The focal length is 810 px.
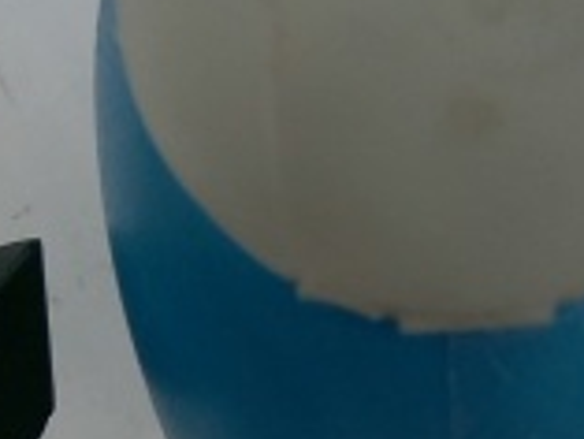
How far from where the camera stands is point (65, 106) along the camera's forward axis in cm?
23.4

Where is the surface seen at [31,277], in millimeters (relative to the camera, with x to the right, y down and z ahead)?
(-33, 7, 102)

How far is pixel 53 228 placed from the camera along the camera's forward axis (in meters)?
0.232

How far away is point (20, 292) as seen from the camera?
9.5 centimetres

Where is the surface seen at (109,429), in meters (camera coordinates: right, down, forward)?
(-0.052, 0.060, 0.226)

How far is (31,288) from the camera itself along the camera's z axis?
101 millimetres

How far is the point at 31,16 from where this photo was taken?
9.33 inches

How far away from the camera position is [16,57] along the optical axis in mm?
236

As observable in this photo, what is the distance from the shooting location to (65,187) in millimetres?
232

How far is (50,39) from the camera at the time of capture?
0.236 metres

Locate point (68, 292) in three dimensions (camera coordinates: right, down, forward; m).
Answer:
(-0.064, 0.021, 0.230)

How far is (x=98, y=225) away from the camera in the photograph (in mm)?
231
